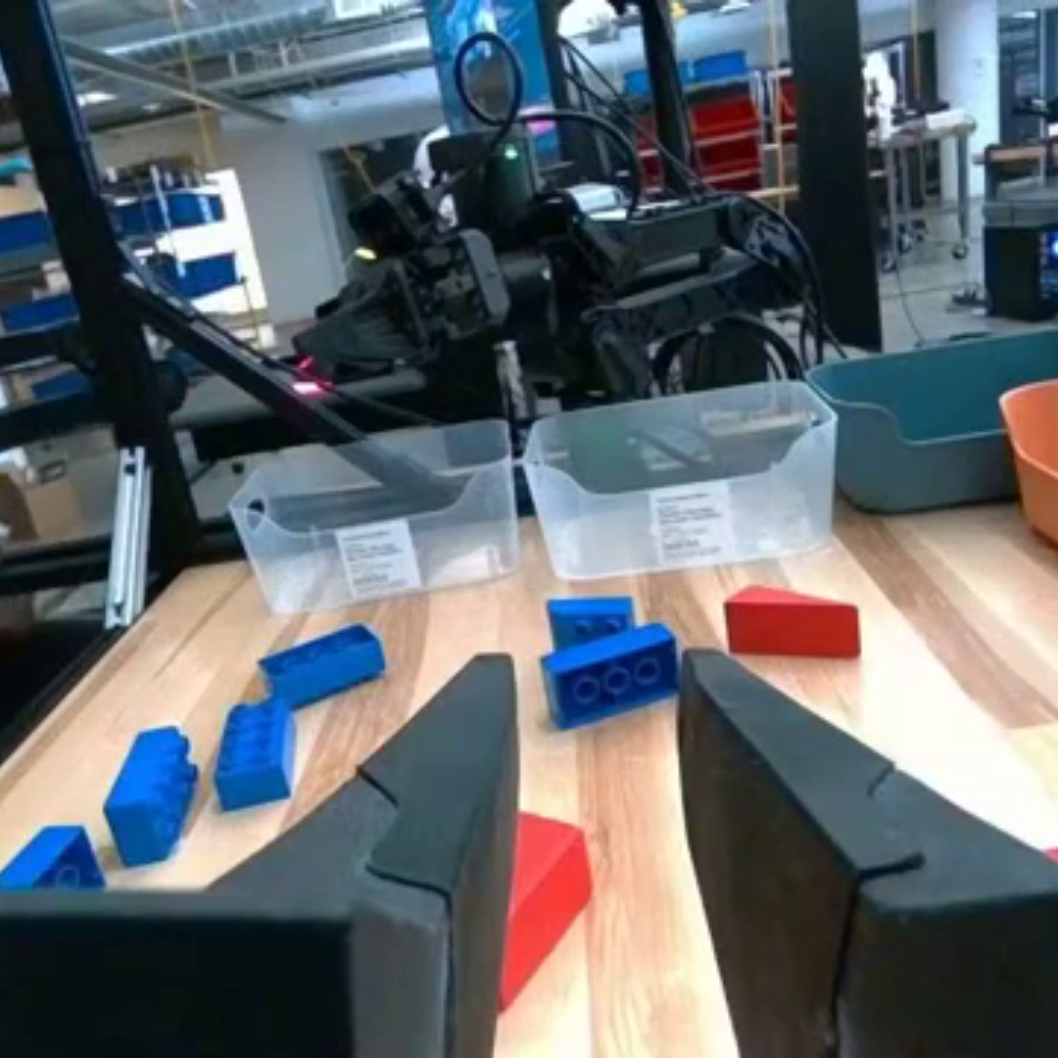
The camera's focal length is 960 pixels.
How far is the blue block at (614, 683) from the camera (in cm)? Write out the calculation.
Actual size ≈ 3.6 cm
Endpoints: (601, 638), (622, 709)
Size in the image = √((622 - 601)² + (709 - 638)²) = 74 px
Depth = focal length · actual size / size in the image = 960 · 3.6 / 74 = 46.7 cm
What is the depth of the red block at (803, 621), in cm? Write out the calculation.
Actual size ≈ 6.2 cm
Endpoints: (726, 618), (855, 624)
Size in the image = √((855 - 726)² + (624 - 618)²) = 129 px
Depth = focal length · actual size / size in the image = 960 · 6.2 / 129 = 46.1 cm
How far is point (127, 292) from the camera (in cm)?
72.4
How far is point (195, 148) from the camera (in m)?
4.207
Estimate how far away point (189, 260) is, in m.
4.174
